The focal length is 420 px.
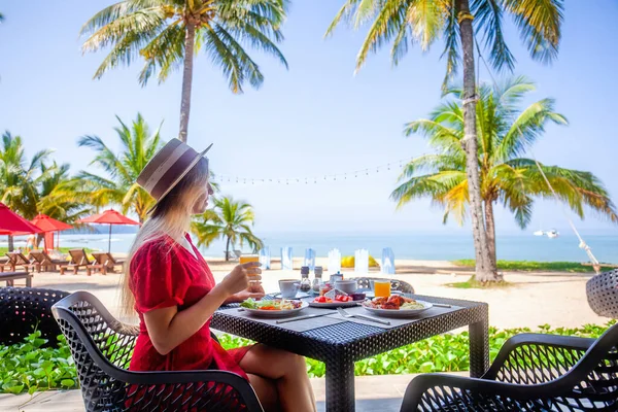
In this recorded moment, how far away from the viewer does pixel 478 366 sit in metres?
1.97

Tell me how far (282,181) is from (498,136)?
875cm

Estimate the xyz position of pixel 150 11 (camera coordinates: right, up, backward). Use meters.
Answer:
(-4.02, 4.94, -10.71)

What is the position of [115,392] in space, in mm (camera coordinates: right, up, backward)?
(-560, -542, -1220)

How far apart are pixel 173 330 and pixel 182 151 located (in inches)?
25.2

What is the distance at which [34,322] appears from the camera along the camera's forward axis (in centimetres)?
338

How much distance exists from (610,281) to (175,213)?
339cm

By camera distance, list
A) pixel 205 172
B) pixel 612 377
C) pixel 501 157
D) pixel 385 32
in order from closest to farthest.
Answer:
pixel 612 377 < pixel 205 172 < pixel 385 32 < pixel 501 157

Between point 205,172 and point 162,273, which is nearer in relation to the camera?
point 162,273

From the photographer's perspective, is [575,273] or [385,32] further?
[575,273]

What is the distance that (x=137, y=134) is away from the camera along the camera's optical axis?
52.7 feet

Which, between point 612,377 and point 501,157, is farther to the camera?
point 501,157

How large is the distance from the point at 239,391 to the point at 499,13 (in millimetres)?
11264

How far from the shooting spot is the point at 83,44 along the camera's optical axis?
10.7m

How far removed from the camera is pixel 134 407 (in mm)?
1229

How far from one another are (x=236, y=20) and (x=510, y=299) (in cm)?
963

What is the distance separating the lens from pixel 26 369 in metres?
2.89

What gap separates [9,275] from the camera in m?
5.79

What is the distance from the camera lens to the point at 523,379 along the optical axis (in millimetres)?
1628

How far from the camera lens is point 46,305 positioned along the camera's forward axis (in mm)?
3318

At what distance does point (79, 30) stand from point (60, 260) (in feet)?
24.5

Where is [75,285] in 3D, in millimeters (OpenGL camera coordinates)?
(-5797, -1983, -10461)

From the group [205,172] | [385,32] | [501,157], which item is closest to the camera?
[205,172]
